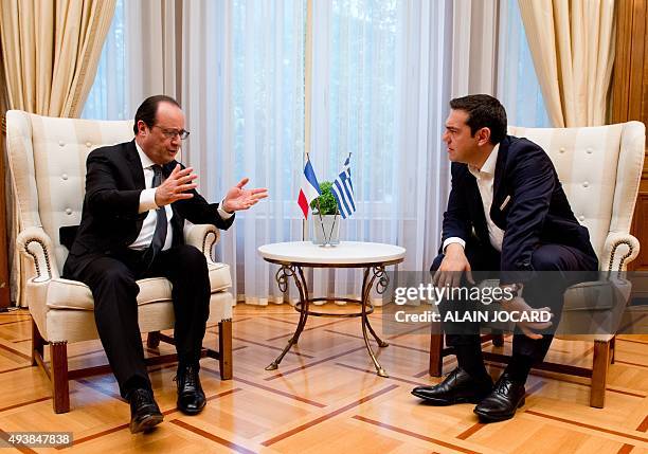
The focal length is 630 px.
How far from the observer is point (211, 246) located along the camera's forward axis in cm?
258

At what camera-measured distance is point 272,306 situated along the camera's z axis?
4.00 metres

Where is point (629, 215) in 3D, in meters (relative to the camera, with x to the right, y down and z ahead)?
(1.21, -0.05, 2.51)

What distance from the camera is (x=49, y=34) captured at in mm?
3688

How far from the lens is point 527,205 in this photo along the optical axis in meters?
2.14

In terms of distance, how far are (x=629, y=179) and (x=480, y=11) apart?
176cm

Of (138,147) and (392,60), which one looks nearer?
(138,147)

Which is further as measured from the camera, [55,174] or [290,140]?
[290,140]

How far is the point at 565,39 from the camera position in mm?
3604

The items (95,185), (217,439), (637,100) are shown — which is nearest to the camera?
(217,439)

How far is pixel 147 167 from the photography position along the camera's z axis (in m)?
2.43

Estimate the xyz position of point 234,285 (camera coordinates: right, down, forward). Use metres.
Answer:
(-0.56, 0.37, 3.99)

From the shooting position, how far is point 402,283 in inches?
162

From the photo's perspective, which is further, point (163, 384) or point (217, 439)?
point (163, 384)

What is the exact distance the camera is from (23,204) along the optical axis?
248cm

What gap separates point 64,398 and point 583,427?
172cm

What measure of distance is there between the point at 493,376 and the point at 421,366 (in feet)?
1.00

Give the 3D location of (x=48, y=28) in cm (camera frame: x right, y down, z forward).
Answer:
(-160, -116, 368)

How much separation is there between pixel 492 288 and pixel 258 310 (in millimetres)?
1941

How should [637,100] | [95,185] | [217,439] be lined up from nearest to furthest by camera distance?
[217,439]
[95,185]
[637,100]

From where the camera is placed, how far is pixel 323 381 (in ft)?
8.21

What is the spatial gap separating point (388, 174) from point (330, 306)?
0.91 m

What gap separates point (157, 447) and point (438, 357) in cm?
118
